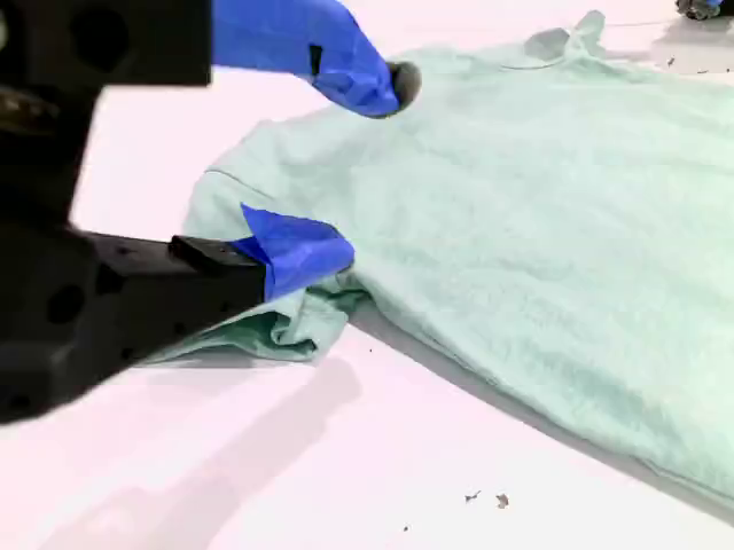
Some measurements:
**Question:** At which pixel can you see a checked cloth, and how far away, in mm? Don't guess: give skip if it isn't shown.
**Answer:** skip

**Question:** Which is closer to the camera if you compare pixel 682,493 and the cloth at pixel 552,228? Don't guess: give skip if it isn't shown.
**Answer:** Pixel 682,493.

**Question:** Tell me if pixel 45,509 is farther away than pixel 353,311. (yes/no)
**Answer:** No.

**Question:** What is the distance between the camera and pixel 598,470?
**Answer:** Around 123 millimeters.

